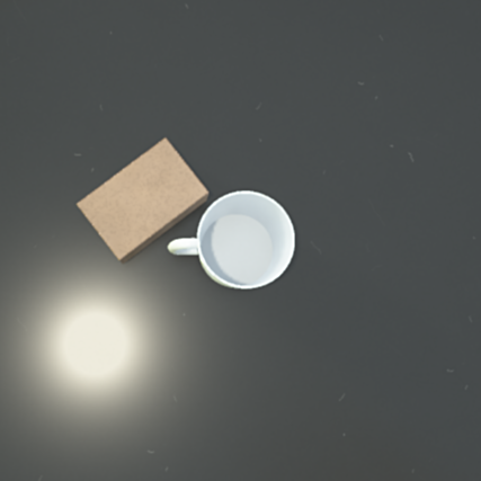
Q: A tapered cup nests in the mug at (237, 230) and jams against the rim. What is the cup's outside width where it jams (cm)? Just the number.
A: 9.0
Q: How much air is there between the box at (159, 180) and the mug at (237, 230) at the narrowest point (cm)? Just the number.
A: 1.9
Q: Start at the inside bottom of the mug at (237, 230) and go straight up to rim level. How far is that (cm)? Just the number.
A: 10.5
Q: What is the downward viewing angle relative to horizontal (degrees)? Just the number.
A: 82
